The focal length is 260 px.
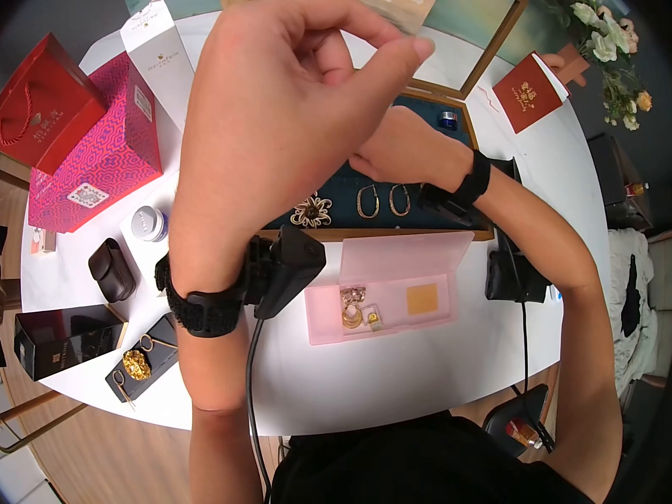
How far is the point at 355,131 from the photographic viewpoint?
0.268ft

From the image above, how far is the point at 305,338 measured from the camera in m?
0.314

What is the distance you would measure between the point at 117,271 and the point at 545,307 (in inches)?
27.76

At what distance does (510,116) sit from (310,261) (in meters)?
0.575

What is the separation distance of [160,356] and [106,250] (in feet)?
0.513

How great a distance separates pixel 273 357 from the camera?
0.306m

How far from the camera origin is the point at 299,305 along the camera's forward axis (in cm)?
32.1

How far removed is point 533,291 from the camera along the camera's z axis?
0.365m

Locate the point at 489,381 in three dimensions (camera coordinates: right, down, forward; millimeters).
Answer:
(267, 219, 347)

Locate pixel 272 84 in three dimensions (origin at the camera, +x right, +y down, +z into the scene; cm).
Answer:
(-1.9, -5.2, 6.6)

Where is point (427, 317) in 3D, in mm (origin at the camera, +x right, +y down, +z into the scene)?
(130, 91, 343)

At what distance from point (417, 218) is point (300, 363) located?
0.246m

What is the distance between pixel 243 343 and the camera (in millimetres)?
190

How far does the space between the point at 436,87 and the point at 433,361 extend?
0.443 m

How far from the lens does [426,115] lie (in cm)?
36.7

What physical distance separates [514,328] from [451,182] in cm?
32.4

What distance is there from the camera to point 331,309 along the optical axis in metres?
0.307

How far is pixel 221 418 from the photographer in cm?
19.5
